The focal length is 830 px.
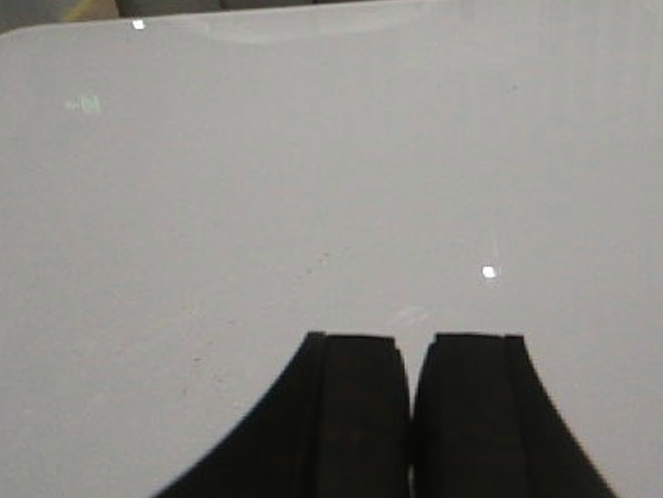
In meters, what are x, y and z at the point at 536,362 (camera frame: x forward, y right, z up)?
(0.374, 0.093, -0.052)

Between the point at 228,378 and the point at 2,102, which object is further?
the point at 2,102

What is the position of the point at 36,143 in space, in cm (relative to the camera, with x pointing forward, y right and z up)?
(62.2, -21.0, 7.6)

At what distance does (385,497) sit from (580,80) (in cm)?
60.3

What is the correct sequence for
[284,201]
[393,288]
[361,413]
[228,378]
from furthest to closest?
1. [284,201]
2. [393,288]
3. [228,378]
4. [361,413]

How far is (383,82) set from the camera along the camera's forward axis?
2.190 ft

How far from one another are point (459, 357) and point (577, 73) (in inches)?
23.06

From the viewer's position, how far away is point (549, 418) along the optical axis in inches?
3.73

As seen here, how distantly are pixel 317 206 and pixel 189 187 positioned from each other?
0.296 feet

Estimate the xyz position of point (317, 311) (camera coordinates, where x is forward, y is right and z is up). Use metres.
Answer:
(0.422, -0.007, -0.031)

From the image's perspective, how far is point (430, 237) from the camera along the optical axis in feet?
1.540

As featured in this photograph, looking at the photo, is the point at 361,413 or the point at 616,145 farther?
the point at 616,145

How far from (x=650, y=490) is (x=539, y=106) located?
355 millimetres

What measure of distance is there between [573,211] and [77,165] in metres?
0.335

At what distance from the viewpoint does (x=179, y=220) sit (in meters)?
0.514

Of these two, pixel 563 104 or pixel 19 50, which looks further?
pixel 19 50

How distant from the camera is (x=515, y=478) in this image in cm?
8.4

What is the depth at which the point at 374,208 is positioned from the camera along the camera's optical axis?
0.503 metres

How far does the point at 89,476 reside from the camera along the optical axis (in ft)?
1.147

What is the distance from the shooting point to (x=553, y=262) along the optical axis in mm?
437

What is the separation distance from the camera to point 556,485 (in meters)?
0.083

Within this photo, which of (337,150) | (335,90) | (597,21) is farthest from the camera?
(597,21)

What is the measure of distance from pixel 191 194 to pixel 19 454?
0.707 feet
